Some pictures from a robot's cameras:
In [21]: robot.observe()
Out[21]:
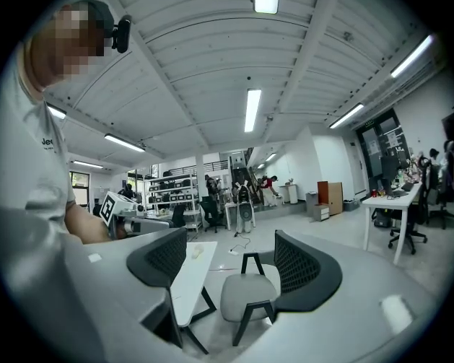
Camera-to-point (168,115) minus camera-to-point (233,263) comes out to 1.3 feet.
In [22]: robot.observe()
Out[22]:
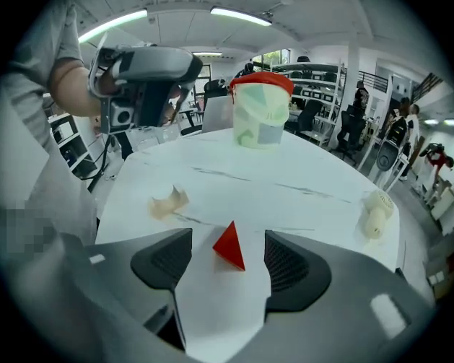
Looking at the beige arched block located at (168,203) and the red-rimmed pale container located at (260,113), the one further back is the red-rimmed pale container.
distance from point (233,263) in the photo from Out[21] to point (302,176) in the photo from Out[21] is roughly 11.9 feet
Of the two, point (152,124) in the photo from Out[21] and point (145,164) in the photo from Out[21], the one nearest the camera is point (152,124) in the photo from Out[21].
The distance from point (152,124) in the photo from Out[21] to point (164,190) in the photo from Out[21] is 7.0 feet.
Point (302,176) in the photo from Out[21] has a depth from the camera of 11.5 feet.
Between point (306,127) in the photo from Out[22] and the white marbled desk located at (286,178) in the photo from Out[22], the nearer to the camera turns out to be the white marbled desk located at (286,178) in the photo from Out[22].
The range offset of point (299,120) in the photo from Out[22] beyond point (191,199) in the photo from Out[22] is 4.3 feet.
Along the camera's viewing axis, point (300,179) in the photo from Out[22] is 0.7 feet out.
